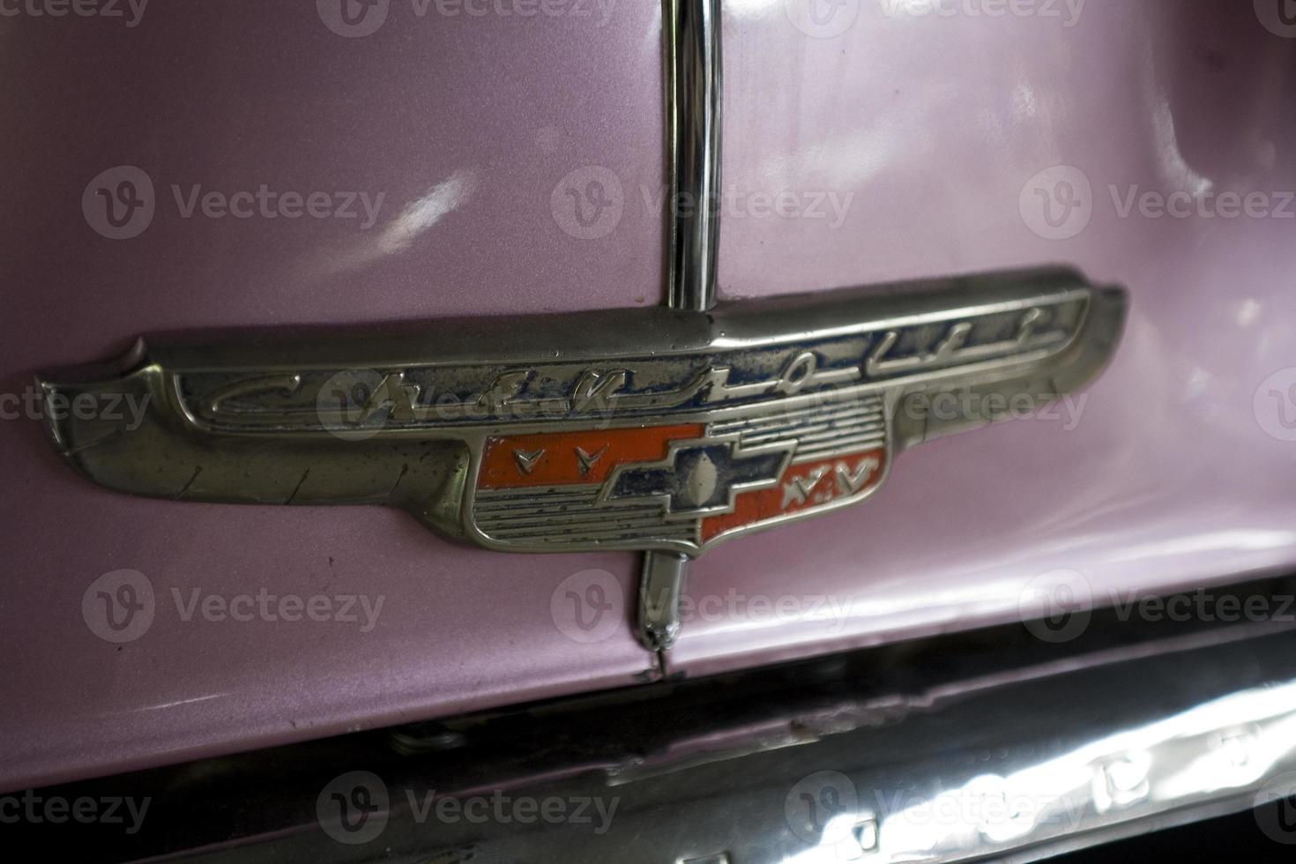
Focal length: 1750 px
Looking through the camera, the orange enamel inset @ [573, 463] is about 60.2 centimetres away.
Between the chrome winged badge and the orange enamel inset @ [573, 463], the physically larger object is the chrome winged badge.
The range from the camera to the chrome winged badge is 59.4 centimetres.
